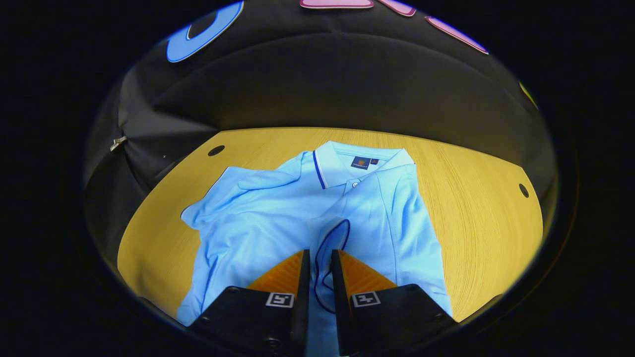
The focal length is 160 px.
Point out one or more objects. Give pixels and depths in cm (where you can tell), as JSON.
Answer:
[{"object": "light blue polo shirt", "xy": [278, 223], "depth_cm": 19.1}, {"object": "yellow wooden table", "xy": [471, 198]}]

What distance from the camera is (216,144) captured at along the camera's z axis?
0.38 meters

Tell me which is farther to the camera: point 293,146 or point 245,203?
point 293,146

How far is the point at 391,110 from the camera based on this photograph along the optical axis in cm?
26.5

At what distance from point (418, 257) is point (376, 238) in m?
0.06

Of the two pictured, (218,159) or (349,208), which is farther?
(218,159)

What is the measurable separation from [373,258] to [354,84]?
0.32 meters

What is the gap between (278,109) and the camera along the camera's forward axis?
0.33 meters

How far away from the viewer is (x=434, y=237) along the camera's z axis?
0.14 metres

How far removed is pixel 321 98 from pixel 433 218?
1.030 ft

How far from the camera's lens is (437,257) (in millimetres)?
122

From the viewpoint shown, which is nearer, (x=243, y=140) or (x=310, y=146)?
(x=310, y=146)

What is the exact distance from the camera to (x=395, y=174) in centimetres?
21.5

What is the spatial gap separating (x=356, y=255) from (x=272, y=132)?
35.9 cm

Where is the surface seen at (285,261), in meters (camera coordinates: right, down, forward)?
(-0.028, 0.075, 0.117)

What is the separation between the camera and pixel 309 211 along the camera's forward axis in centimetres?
20.1

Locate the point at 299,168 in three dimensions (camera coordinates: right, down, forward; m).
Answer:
(-0.031, -0.026, 0.264)

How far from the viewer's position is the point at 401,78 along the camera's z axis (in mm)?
198
